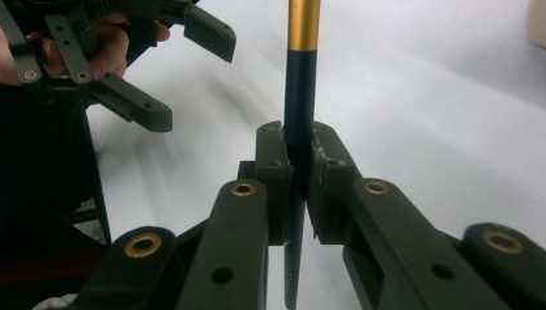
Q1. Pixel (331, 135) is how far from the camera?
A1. about 3.8 in

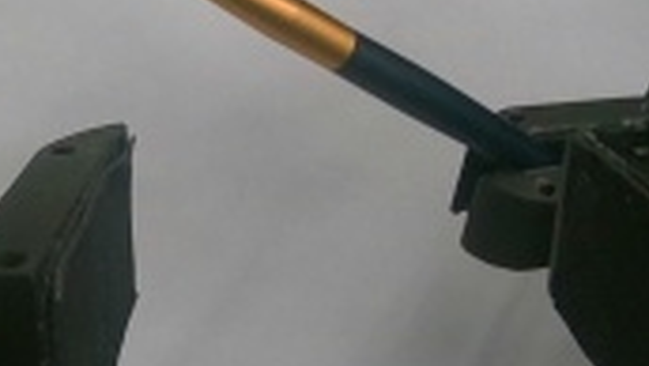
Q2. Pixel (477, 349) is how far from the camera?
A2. about 9.3 in

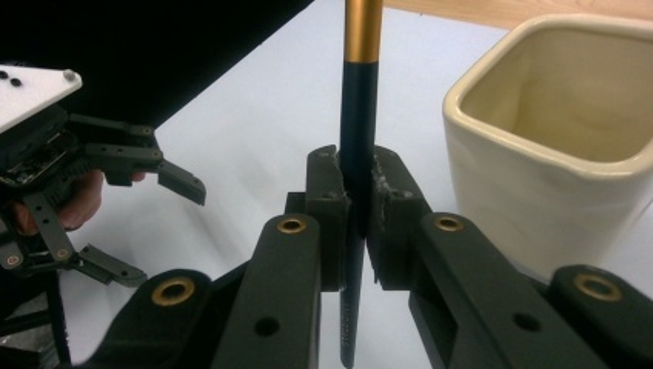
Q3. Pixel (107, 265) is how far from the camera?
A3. about 7.7 in

